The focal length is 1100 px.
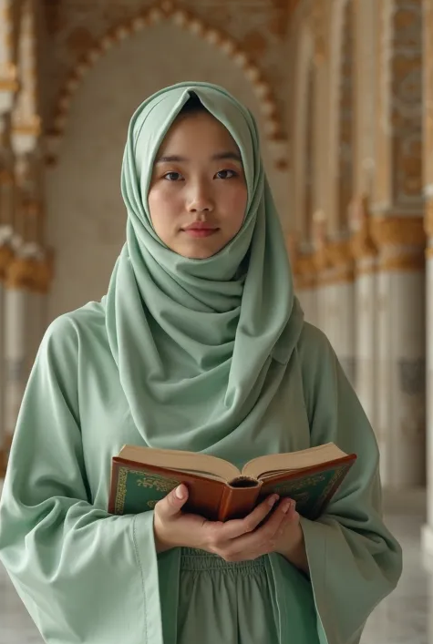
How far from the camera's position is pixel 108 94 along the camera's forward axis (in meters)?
14.9

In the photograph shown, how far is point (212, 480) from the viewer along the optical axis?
1.43m

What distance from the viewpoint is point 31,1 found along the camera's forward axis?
41.9ft

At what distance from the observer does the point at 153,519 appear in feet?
5.05

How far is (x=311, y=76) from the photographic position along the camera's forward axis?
13.8 metres

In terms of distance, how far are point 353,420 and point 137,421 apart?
384 mm

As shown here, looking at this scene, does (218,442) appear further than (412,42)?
No

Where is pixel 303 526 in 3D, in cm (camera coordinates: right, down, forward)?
(12, 29, 158)

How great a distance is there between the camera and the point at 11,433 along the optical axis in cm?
1327

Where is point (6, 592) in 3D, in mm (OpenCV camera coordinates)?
(-1173, 1514, 6128)

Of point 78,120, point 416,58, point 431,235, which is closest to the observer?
point 431,235

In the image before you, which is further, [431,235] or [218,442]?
[431,235]

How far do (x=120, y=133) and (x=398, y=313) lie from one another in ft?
21.3

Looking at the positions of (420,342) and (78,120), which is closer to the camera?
(420,342)

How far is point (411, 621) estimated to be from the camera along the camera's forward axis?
5441mm

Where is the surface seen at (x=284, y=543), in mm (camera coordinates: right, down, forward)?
(97, 315, 1570)

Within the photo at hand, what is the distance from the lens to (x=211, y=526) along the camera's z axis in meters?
1.48

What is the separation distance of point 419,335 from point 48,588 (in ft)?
27.3

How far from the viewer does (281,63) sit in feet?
49.1

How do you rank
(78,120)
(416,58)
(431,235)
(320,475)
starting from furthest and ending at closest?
(78,120)
(416,58)
(431,235)
(320,475)

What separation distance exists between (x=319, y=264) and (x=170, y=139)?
418 inches

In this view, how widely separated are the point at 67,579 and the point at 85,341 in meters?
0.36

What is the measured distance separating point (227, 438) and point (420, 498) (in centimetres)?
813
